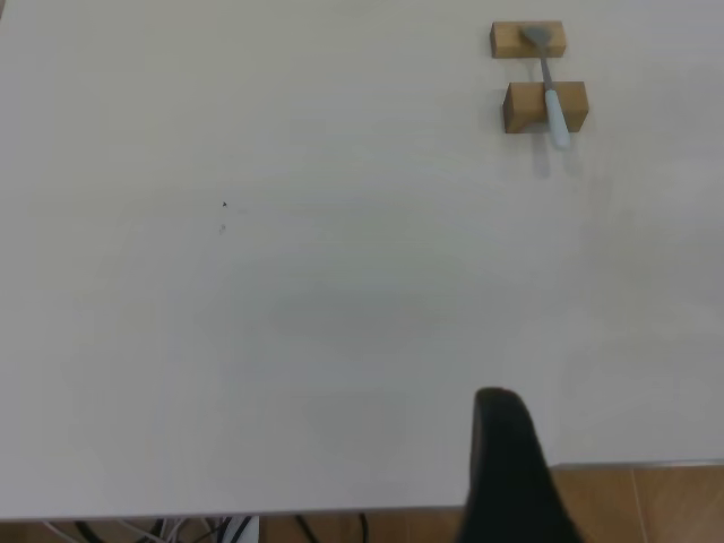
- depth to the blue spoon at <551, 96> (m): 0.548
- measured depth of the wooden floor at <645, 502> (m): 1.299
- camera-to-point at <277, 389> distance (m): 0.481
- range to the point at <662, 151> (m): 0.570
